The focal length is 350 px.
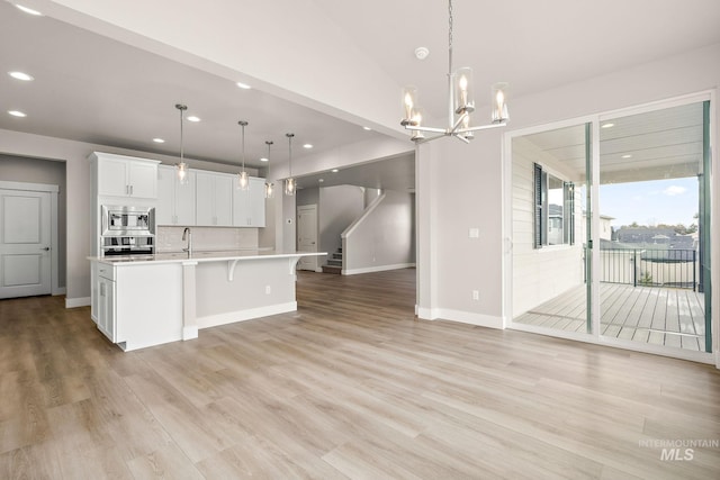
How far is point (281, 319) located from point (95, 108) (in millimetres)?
3587

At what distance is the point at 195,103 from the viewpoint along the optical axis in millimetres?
4293

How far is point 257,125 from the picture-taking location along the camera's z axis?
518cm

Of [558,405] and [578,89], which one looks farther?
[578,89]

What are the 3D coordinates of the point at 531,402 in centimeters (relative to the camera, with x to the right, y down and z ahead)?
(115, 110, 236)

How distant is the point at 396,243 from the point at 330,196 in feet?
9.14

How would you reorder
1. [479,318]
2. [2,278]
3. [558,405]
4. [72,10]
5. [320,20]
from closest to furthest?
1. [72,10]
2. [558,405]
3. [320,20]
4. [479,318]
5. [2,278]

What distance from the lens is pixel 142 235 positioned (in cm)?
596

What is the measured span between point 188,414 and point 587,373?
9.89 ft

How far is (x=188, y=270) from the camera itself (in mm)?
3916

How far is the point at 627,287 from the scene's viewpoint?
362cm

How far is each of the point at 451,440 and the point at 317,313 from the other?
3.41 m

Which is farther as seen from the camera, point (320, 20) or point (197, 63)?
point (320, 20)

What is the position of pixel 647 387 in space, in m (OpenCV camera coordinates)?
(2.12, 1.09, 2.59)

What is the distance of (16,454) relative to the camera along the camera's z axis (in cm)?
184

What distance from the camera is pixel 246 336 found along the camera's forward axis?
398 centimetres

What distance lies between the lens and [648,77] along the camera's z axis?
3.24 m

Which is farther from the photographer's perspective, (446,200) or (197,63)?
(446,200)

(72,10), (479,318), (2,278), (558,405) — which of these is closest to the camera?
(72,10)

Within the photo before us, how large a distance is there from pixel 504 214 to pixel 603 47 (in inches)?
72.1

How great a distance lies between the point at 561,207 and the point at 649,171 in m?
0.93

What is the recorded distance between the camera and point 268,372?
293 centimetres

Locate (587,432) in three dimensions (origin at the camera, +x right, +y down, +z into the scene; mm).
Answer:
(1301, 1099, 2006)
